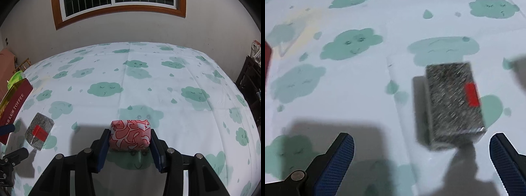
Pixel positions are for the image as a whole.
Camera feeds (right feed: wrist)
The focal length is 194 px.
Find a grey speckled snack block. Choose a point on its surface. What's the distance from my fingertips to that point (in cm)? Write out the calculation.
Where the fingertips would meet: at (421, 133), depth ≈ 13.1 cm
Grey speckled snack block: at (453, 101), depth ≈ 12.7 cm
Forward = object depth - fingertip depth = 12.7 - 13.1 = -0.4 cm
Right of the fingertips ≈ 2.2 cm
Down from the fingertips ≈ -2.2 cm
Total distance = sqrt(forward^2 + right^2 + down^2) = sqrt((-0.4)^2 + 2.2^2 + (-2.2)^2) = 3.1 cm
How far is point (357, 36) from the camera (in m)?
0.200
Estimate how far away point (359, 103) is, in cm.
15.7
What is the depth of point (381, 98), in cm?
16.0
